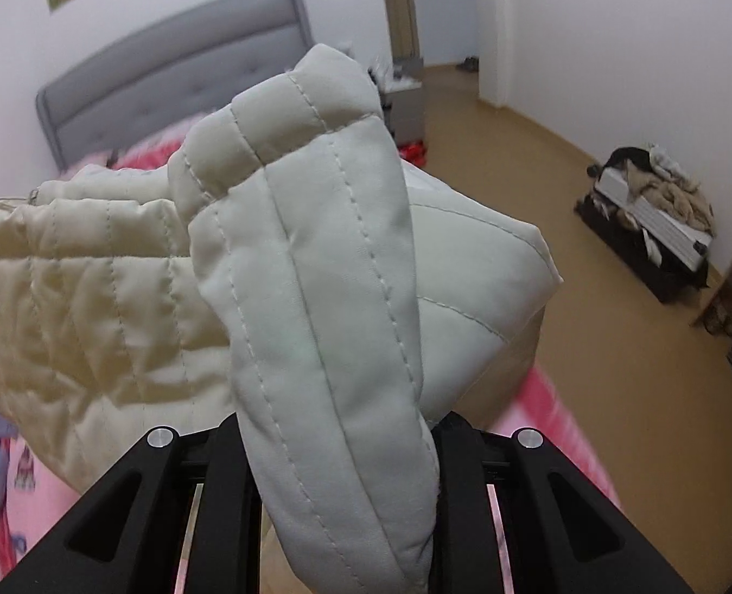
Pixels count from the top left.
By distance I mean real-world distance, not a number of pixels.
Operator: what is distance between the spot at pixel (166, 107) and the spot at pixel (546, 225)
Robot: About 1.87 meters
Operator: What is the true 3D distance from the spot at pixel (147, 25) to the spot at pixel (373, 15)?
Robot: About 1.23 meters
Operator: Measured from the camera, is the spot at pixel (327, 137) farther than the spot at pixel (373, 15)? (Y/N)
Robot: N
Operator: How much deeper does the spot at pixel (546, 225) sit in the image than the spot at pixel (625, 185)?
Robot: About 0.34 meters
